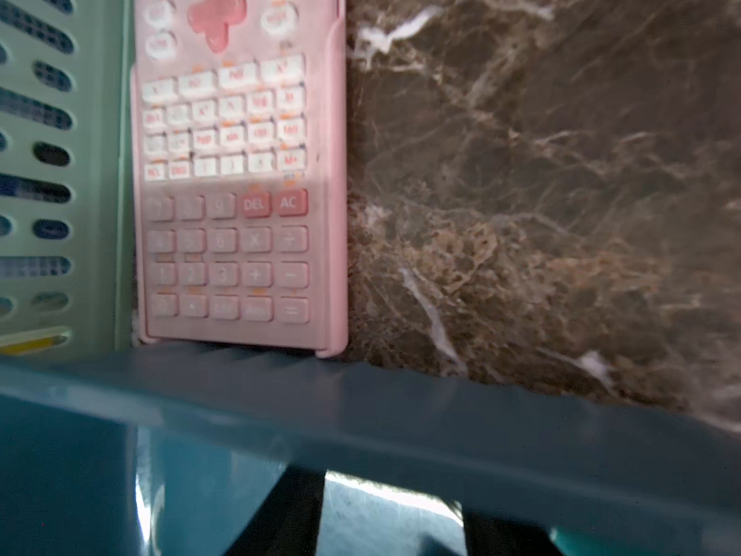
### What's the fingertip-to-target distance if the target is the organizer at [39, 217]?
Approximately 14.0cm.

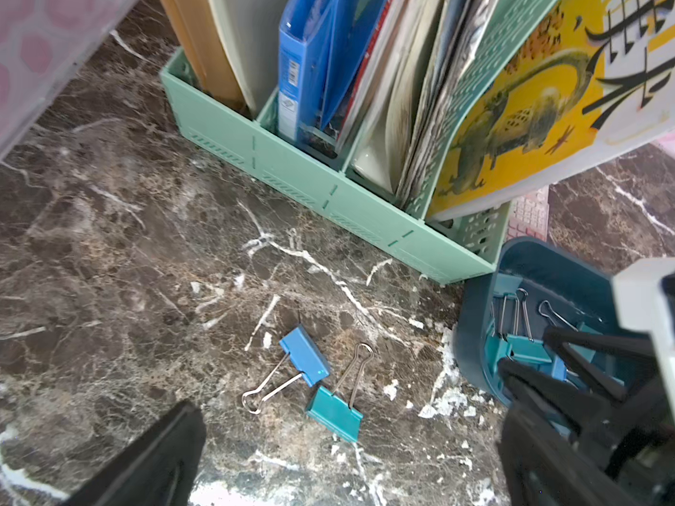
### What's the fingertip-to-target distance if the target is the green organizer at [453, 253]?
Approximately 23.0cm.

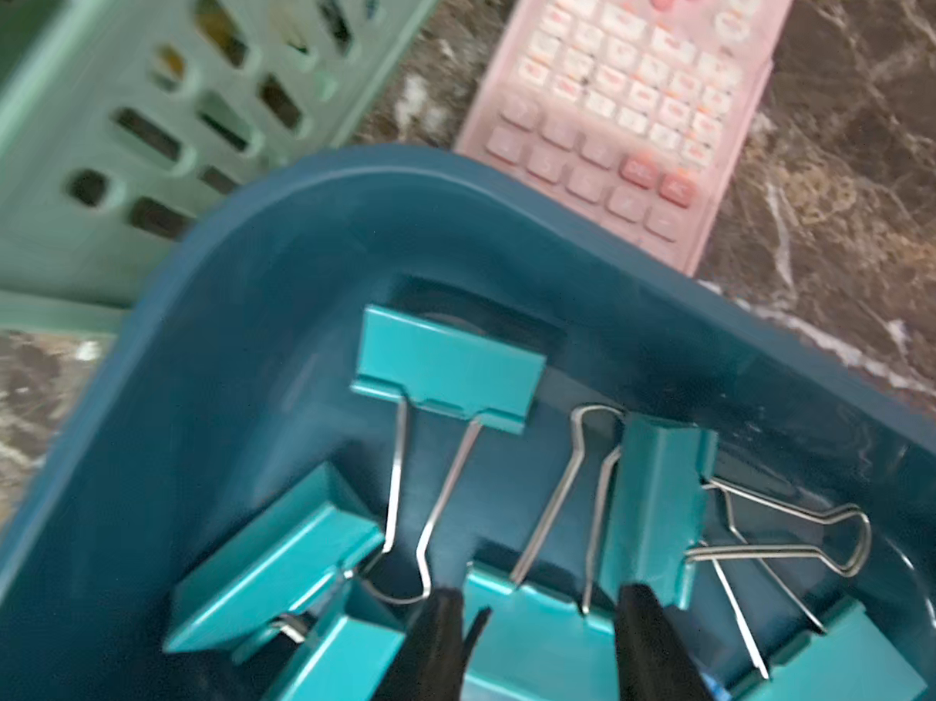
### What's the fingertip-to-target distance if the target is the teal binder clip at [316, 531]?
Approximately 7.1cm.

